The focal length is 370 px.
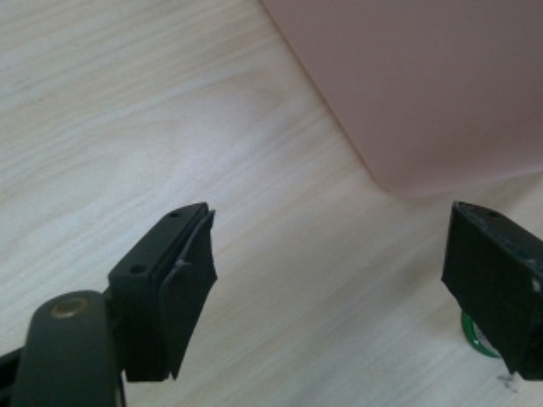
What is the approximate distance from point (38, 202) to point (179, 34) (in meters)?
0.099

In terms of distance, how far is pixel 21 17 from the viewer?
6.68 inches

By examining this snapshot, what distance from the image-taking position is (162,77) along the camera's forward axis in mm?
176

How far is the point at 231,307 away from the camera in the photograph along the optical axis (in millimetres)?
169

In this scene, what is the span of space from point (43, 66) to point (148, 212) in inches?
3.14

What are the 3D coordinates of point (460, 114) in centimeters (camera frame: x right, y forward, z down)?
(5.9, 11.0, -2.8)

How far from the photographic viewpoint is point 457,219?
0.299 feet

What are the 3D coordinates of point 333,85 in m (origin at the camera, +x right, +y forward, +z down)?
(0.028, 0.167, -0.054)

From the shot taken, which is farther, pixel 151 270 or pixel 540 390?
pixel 540 390

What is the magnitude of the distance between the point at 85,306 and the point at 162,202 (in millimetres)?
105

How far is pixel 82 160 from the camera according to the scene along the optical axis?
167 mm

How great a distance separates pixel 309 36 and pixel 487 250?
0.122 m

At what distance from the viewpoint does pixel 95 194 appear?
0.166 metres

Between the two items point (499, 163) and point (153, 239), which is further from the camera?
point (499, 163)

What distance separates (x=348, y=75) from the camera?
15.2 centimetres

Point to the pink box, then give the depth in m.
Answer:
[460,85], 0.104 m

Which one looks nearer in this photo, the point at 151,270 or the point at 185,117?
the point at 151,270

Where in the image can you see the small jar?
(477, 338)

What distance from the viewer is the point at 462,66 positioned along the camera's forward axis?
100 mm
